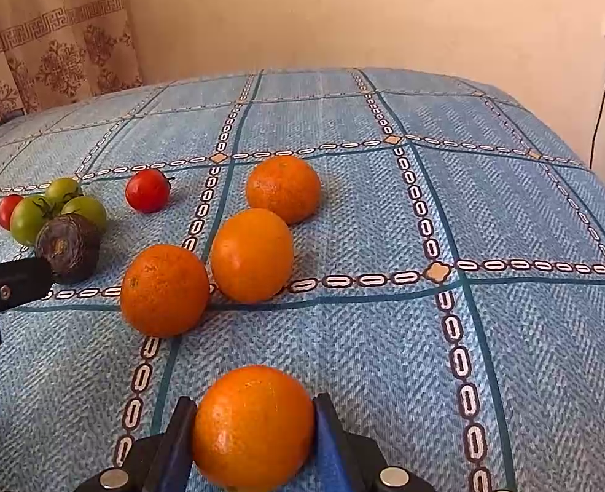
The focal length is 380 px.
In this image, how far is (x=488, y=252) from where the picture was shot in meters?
0.179

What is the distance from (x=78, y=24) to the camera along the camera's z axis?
815 millimetres

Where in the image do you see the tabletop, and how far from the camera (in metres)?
[534,335], 0.138 metres

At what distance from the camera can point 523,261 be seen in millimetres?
173

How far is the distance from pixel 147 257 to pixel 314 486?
0.348ft

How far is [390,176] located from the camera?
0.237 m

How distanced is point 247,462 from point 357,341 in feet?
0.233

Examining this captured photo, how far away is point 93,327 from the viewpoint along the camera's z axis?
0.516 ft

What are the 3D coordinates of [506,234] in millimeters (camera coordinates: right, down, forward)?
(114, -11, 190)

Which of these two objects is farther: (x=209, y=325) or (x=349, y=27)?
(x=349, y=27)

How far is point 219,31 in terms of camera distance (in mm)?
973

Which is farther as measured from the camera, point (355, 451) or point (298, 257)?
point (298, 257)

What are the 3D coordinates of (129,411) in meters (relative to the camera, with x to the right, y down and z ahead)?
(-0.067, 0.063, 0.126)

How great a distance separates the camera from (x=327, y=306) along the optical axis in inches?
6.33

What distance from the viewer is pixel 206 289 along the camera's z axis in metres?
0.149

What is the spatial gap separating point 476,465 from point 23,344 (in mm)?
210

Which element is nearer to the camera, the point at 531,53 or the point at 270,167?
the point at 270,167

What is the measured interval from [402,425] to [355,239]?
10.0cm
